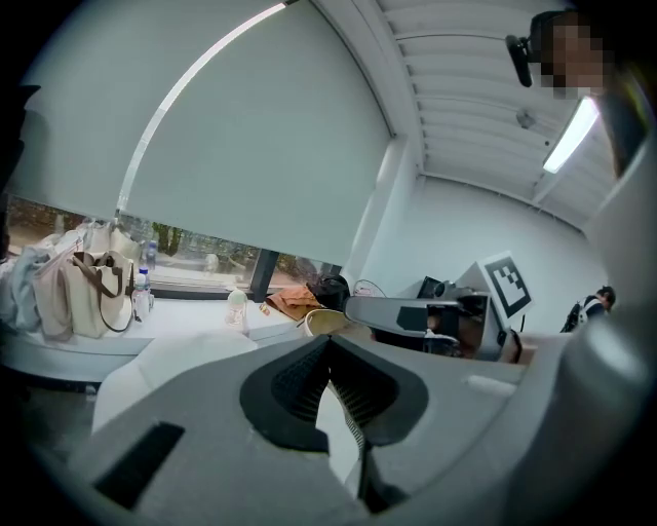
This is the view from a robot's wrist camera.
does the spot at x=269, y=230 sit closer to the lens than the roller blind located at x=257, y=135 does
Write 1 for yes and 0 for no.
0
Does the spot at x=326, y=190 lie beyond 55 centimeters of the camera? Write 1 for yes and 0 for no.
1
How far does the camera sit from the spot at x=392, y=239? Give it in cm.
215.7 centimeters
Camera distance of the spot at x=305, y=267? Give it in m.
1.682 meters
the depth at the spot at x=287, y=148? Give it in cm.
76.1 centimeters
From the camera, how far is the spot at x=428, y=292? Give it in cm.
174.9 centimeters
